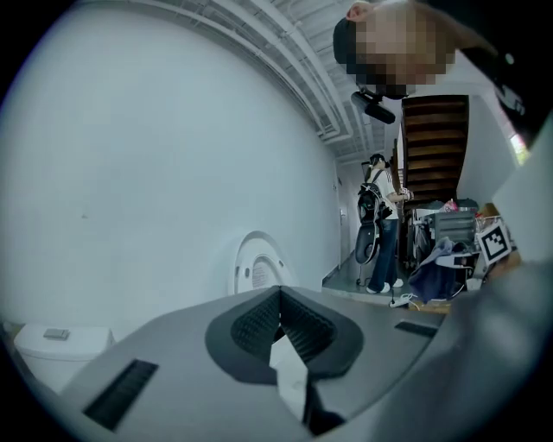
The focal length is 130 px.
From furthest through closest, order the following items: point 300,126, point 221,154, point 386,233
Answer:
point 300,126 → point 386,233 → point 221,154

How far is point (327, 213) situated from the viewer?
1.80 m

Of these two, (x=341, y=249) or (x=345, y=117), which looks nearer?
(x=345, y=117)

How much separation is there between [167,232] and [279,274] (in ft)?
1.86

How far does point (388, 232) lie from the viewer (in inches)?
42.89

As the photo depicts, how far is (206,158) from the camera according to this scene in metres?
0.54

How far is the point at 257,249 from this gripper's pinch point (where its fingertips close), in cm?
55.4

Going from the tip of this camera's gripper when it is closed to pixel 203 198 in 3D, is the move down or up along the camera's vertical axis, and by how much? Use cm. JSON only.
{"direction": "up", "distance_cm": 16.3}

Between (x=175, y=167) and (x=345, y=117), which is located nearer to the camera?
(x=175, y=167)

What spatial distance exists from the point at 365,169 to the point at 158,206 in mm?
3797

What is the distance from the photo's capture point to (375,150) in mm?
2125

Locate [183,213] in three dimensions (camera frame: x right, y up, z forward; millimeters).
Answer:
(-373, 36, 461)

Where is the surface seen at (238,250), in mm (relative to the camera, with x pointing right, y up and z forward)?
(-162, -122, 546)

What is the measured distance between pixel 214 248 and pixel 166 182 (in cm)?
34.5

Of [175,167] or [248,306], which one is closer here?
[248,306]

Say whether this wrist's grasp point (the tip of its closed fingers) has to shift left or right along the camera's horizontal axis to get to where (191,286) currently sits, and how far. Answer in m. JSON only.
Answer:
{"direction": "left", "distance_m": 0.360}

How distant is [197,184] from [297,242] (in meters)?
0.88

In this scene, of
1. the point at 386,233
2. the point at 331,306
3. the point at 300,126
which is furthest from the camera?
the point at 300,126

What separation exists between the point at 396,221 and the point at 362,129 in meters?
1.57

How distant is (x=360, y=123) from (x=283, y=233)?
6.611 ft

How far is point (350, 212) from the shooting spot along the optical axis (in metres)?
3.14

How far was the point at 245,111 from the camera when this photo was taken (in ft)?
2.38

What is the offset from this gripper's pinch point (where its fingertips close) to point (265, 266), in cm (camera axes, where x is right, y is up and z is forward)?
(-6.6, -18.5, 57.9)

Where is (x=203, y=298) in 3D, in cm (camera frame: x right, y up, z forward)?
(-32.0, -33.4, 48.4)

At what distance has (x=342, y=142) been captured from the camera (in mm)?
2026

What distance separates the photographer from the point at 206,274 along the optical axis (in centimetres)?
51.2

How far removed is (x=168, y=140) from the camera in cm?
40.0
